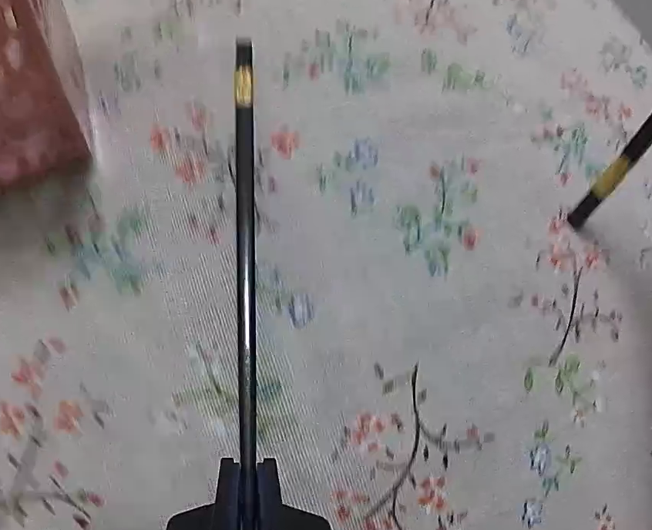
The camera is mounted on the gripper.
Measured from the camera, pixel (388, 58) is 19.8 cm away.
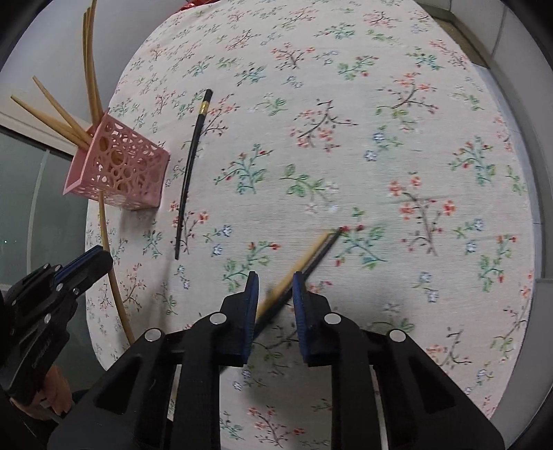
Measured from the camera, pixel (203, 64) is 23.1 cm away.
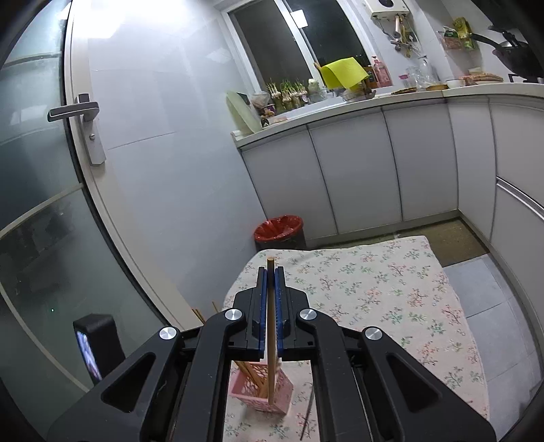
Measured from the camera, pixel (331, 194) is 108.7 cm away.
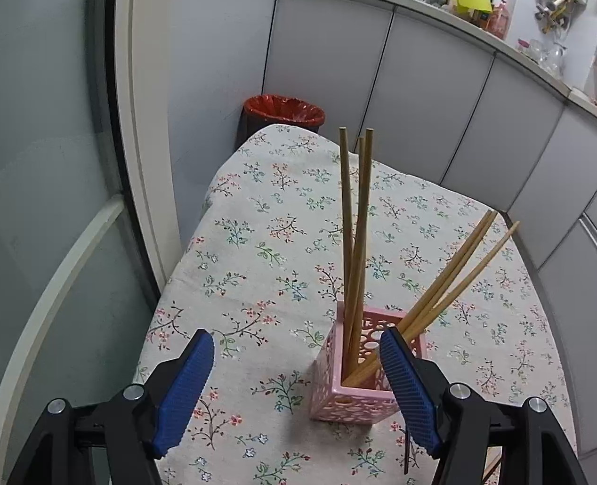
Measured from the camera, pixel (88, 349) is 19.6 cm away.
